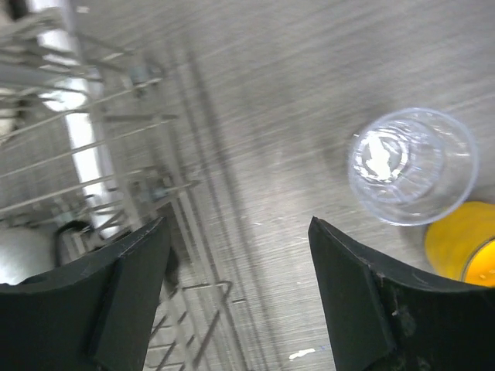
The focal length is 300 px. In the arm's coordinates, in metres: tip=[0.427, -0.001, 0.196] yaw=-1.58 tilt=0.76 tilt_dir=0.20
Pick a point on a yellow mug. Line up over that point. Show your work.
Yellow mug: at (464, 247)
Spot straight below the gripper: (273, 183)
Gap right in the image ≈ 0.156 m
Gap up in the image ≈ -0.042 m
Image right, in the arm's axes = (cos(yaw), sin(yaw)) = (cos(-1.58), sin(-1.58)) = (-0.009, -1.000)
Image up, in the arm's axes = (-sin(yaw), cos(yaw)) = (1.000, -0.009)
Move = gap right * image right + gap up * image up = 0.156 * (-0.009, -1.000) + (-0.042) * (1.000, -0.009) = (-0.043, -0.156) m
New position = tip + move = (0.427, -0.001) + (-0.043, -0.156) = (0.384, -0.157) m
Distance to move = sqrt((-0.043)^2 + (-0.156)^2) = 0.162 m
Lined up before the move (within 0.02 m)? 0.162 >= 0.02, so no
